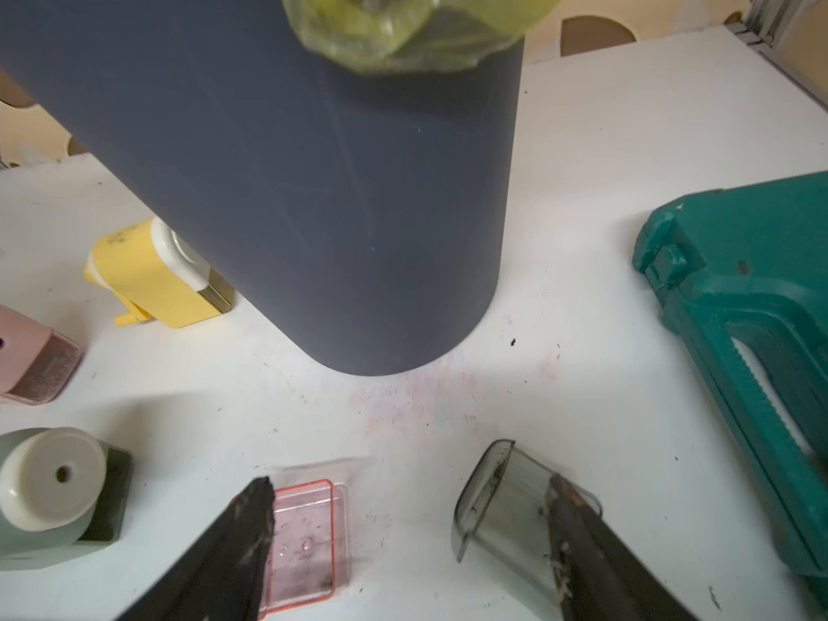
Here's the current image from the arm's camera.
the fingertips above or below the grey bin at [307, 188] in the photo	Below
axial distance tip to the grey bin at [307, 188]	5.7 cm
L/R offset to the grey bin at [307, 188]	Left by 3.5 cm
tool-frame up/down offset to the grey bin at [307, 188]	Up by 6.9 cm
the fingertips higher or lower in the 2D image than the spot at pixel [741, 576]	Higher
